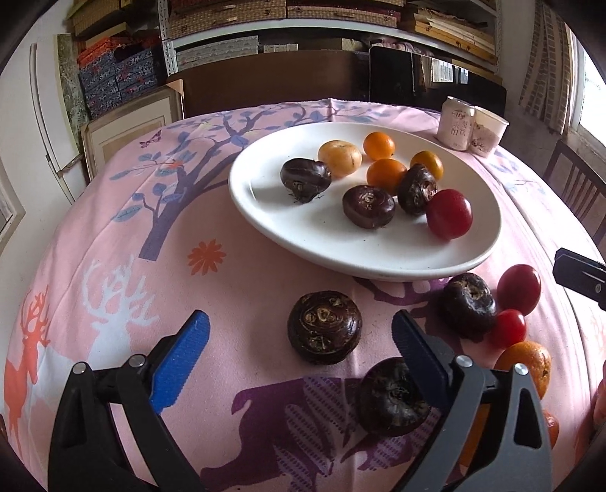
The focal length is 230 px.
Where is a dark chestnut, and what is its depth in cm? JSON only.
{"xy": [325, 321], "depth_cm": 11.0}
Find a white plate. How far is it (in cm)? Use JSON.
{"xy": [400, 251], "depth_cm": 15.8}
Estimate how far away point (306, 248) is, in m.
0.121
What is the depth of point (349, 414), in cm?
9.7
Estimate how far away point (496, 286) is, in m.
0.140
